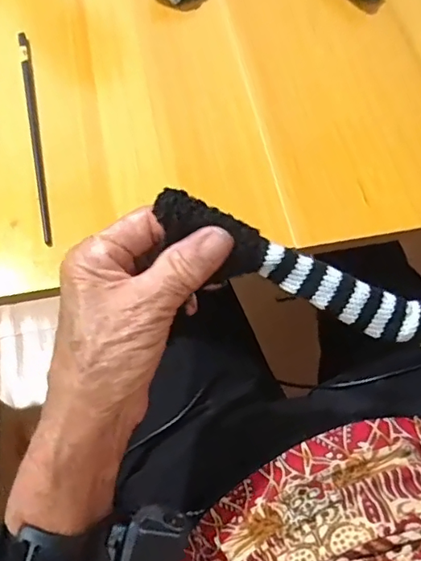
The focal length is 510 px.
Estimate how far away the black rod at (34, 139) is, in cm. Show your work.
Edge pixels: (22, 32), (48, 246)
Actual size ≈ 18.5 cm
Size in pixels = √((48 - 22)² + (246 - 32)²) = 216 px
Distance from the camera = focal length × actual size / size in pixels = 510 × 18.5 / 216 = 43.7 cm
